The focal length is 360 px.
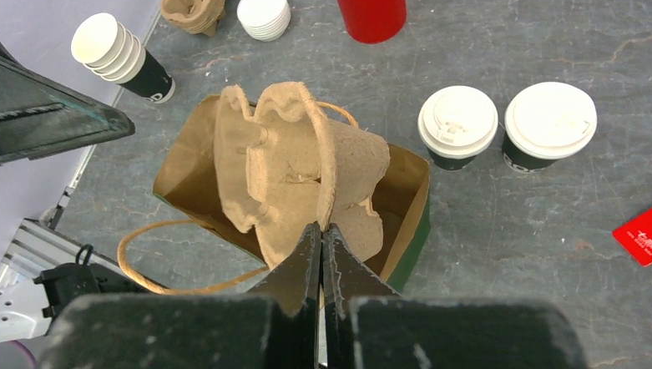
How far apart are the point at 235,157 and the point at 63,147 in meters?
0.10

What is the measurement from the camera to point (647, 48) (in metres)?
0.49

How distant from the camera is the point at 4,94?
0.20m

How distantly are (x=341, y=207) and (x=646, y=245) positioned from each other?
1.512 feet

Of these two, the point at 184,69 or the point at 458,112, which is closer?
the point at 458,112

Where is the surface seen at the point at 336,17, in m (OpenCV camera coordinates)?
(0.018, -0.298, 0.648)

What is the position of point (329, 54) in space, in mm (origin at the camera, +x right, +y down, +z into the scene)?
(6, -226, 630)

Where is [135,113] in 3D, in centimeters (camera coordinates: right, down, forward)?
(-37.7, -14.0, 71.4)

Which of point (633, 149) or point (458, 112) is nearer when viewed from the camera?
point (458, 112)

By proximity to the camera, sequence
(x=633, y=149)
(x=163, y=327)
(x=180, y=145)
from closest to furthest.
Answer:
(x=163, y=327), (x=180, y=145), (x=633, y=149)

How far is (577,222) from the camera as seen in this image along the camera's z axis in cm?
45.8

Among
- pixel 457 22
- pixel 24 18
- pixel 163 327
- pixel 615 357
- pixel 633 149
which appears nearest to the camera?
pixel 163 327

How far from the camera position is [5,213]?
2.253ft

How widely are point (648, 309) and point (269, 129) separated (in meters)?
0.49

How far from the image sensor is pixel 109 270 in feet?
2.05

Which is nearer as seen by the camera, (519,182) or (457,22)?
(519,182)

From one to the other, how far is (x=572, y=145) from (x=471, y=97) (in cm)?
11.7

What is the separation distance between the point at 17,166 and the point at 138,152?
235 millimetres

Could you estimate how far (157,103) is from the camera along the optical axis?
27.66 inches

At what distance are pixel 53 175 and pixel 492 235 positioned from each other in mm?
841

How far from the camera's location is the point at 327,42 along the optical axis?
63.7 cm

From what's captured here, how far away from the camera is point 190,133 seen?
339mm

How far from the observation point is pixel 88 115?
0.22m
